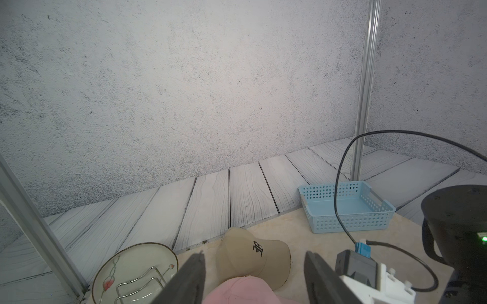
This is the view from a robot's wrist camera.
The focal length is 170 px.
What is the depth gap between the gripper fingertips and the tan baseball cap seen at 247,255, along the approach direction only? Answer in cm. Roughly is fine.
25 cm from the fingertips.
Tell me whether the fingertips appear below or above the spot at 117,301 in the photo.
The fingertips appear above the spot at 117,301 in the photo.
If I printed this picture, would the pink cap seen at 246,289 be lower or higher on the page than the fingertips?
The pink cap seen at 246,289 is lower in the picture.
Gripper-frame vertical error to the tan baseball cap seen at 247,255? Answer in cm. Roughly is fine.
Shift 35 cm down.
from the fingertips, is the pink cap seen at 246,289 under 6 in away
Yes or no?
No
